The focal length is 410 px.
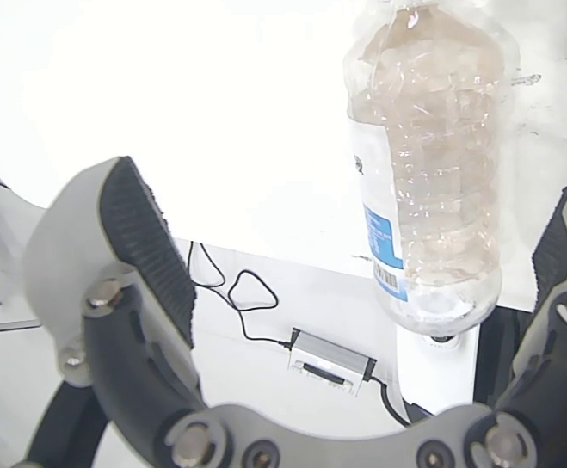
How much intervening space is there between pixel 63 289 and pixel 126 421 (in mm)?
36

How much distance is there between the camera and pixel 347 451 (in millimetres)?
63

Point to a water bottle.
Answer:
(428, 143)

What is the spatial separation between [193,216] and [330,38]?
0.582 feet

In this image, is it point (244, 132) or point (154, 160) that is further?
point (154, 160)

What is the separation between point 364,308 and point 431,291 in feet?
3.612

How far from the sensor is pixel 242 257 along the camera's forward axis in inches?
52.30

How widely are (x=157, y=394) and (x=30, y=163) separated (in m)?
0.359

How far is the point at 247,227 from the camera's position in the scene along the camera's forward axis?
0.307 m

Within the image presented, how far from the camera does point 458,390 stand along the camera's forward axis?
2.336 ft

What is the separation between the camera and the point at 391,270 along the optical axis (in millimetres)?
192

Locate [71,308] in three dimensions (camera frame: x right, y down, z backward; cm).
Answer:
(-4.3, 1.5, -9.4)

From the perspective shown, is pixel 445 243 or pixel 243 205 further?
pixel 243 205

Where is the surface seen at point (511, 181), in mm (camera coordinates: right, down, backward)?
(121, -26, -201)

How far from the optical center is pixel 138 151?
1.008 ft

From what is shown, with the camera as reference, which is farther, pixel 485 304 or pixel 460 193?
pixel 485 304

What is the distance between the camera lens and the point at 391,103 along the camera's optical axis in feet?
0.481

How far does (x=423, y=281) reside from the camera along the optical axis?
188 mm
